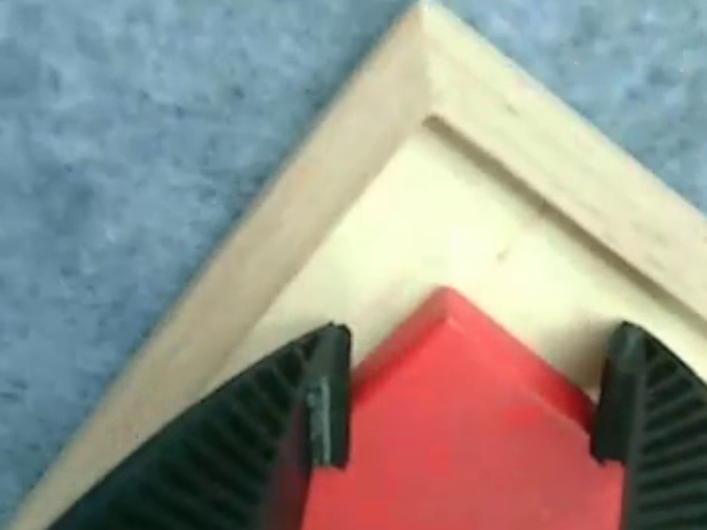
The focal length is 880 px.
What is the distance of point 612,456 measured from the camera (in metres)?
0.112

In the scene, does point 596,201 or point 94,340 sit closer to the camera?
point 596,201

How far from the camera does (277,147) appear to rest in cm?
11.4

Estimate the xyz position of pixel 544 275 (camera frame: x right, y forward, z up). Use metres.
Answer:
(0.026, 0.118, -0.001)

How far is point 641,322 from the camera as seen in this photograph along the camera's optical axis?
4.74 inches

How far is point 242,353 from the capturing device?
0.124 m

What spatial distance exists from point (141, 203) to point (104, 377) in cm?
2.9

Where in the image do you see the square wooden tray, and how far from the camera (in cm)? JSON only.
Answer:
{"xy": [639, 228], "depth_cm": 10.7}

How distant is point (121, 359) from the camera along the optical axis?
0.131 meters

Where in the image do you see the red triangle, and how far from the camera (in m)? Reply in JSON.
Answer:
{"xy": [456, 470], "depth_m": 0.122}

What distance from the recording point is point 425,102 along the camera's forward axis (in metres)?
0.099

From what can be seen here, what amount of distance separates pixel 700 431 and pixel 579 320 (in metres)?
0.026

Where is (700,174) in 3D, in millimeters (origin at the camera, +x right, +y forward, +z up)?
(45, 111, 12)

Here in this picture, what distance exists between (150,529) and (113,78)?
0.179ft

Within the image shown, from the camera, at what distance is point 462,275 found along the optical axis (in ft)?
0.391

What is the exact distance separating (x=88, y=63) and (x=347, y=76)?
0.032 m

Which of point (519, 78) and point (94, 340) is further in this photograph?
point (94, 340)

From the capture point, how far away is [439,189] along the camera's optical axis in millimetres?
113

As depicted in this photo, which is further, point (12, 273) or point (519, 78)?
point (12, 273)
